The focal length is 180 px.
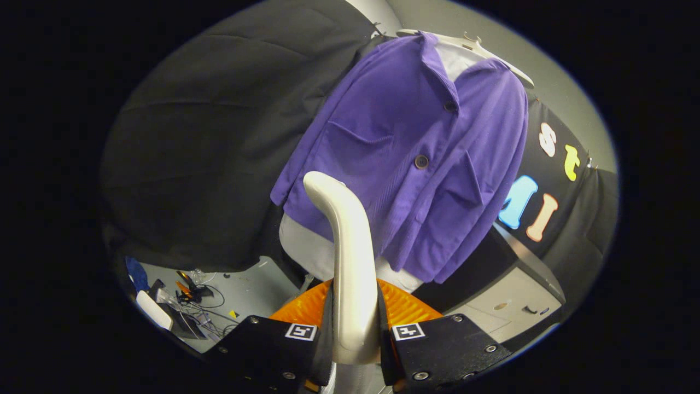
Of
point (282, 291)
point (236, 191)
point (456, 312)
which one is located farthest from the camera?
point (282, 291)

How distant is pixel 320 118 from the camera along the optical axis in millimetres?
310

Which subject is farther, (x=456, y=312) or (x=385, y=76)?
(x=456, y=312)

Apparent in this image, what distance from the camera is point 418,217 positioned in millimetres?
236

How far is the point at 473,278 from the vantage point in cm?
29.9

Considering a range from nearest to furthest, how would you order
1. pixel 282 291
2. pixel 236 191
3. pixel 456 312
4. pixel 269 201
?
pixel 456 312 → pixel 236 191 → pixel 269 201 → pixel 282 291

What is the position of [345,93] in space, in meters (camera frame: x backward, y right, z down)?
(-0.284, -0.020, -0.246)

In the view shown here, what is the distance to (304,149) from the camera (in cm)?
32.7

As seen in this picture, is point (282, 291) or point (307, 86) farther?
point (282, 291)

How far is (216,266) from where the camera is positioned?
78.7cm

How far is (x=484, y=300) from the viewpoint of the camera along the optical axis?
0.823 feet

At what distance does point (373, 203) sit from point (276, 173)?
685mm

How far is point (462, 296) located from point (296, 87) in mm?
1026

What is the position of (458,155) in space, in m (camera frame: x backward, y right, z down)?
(-0.213, 0.142, -0.077)

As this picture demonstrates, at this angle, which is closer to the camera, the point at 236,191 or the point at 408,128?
the point at 408,128

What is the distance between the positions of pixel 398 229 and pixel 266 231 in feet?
3.01

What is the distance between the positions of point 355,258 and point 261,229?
0.96 m

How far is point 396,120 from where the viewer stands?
0.26 metres

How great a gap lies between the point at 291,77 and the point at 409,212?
81.4 cm

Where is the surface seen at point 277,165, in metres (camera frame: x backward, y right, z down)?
(-0.780, -0.374, -0.211)

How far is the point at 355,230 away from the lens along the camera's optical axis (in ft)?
0.44

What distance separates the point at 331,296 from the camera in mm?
103

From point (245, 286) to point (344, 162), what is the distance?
3.999ft
